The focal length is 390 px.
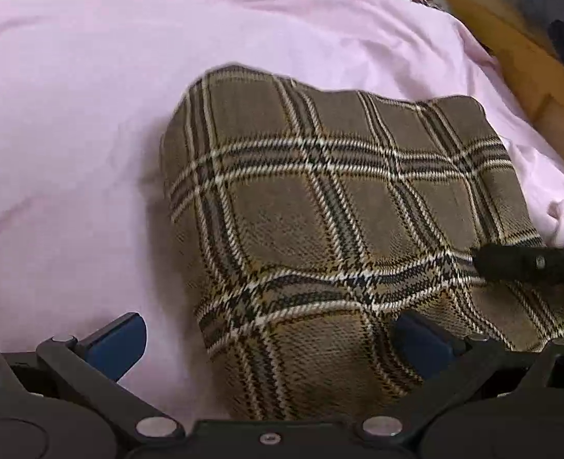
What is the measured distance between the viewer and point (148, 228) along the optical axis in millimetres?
201

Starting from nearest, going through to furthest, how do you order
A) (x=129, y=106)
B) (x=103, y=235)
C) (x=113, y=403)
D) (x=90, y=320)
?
(x=113, y=403)
(x=90, y=320)
(x=103, y=235)
(x=129, y=106)

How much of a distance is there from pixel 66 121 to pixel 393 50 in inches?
14.00

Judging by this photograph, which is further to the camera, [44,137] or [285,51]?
[285,51]

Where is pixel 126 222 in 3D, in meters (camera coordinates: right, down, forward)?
(-0.083, -0.004, 0.196)

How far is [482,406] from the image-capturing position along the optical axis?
0.062 meters

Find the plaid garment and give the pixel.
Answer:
[349,223]

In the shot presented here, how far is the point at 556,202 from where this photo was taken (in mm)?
317

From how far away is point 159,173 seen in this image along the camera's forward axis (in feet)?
0.732

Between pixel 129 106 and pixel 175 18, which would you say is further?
pixel 175 18

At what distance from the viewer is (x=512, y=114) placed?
1.391 ft

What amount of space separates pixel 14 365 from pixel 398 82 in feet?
1.362

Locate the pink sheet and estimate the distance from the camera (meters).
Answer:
(9, 115), 0.198 meters

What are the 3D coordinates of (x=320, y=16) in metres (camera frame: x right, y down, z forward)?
(0.047, -0.251, 0.410)

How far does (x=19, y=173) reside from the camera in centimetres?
18.1

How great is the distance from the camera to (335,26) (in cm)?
41.3

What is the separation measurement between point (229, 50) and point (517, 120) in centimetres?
36.9

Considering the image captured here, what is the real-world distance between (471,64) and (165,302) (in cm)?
45.8

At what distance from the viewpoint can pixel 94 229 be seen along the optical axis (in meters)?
0.186
